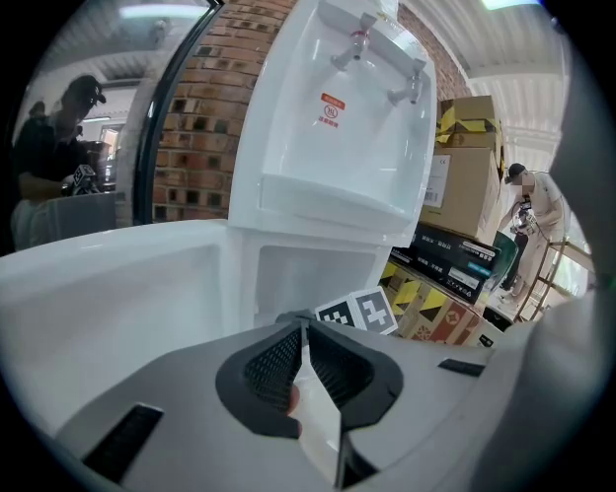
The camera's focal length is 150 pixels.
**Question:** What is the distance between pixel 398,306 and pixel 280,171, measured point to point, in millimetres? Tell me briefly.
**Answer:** Looks like 471 millimeters.

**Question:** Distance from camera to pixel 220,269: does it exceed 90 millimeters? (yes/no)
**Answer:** yes

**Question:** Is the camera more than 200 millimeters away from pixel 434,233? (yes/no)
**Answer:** yes

